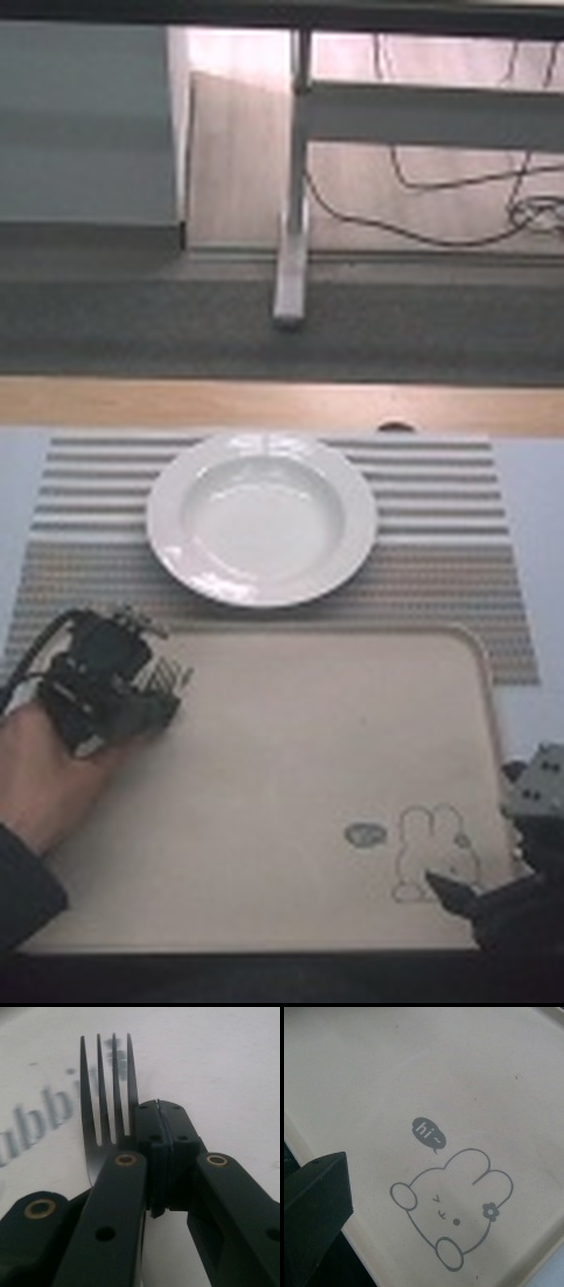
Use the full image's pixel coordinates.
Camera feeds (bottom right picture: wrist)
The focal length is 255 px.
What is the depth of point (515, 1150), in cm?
18.9
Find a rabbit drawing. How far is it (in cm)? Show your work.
Location: (451, 1204)
Edges: (418, 1233), (500, 1170)
Apparent span = √((500 − 418)² + (1233 − 1170)²) = 103 px
True span ≈ 7.0 cm
Distance from the camera = focal length × true span / apparent span = 255 × 7.0 / 103 = 17.3 cm
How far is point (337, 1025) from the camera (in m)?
0.241
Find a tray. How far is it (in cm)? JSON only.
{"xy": [492, 1077], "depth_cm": 21.8}
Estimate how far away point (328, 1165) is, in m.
0.080
